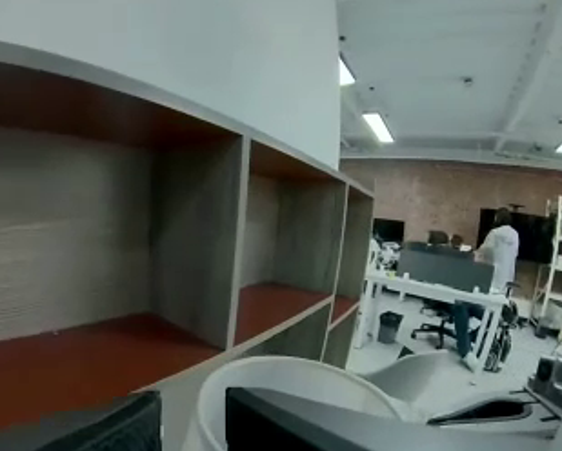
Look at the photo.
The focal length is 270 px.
how much farther is the spot at pixel (371, 79) compared to the spot at pixel (48, 68)
a) 199.5 cm
b) 354.8 cm
b
From the camera, how far is the spot at pixel (64, 195)?
a) 21.7 cm
b) 46.5 cm
c) 4.7 cm
d) 10.1 cm
a
Please tell me the depth of the spot at pixel (341, 210) as seen from the camera.
a) 81.5 cm
b) 53.5 cm
c) 123.9 cm
d) 35.2 cm
b
